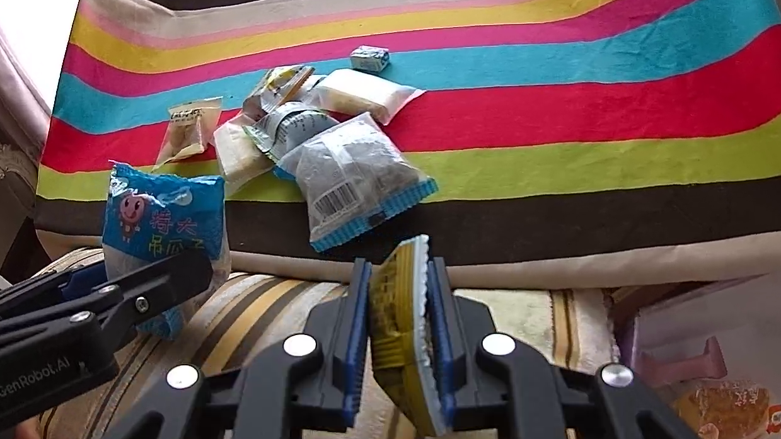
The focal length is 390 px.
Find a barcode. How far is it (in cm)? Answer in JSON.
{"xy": [341, 198], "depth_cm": 22.2}
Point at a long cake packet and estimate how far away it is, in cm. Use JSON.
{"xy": [397, 291], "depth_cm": 9.8}
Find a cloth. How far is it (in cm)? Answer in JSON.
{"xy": [611, 121], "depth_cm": 25.7}
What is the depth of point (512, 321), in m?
0.172
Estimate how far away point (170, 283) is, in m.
0.121
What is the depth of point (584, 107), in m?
0.271
